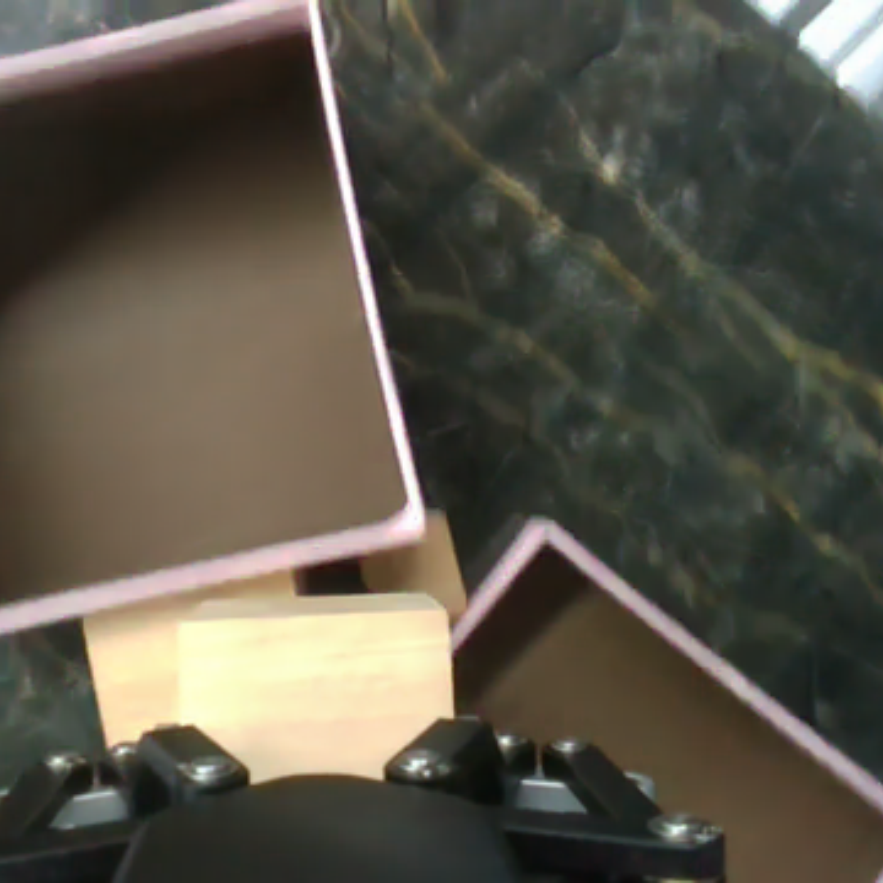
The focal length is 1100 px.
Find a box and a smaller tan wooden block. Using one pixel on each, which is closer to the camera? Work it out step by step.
Box: at (128, 428), depth ≈ 36.3 cm
Smaller tan wooden block: at (128, 634), depth ≈ 30.8 cm
Compare the depths: 30.8 < 36.3
Answer: smaller tan wooden block
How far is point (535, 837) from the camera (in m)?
0.123
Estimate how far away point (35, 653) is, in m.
0.367
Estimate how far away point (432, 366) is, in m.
0.362
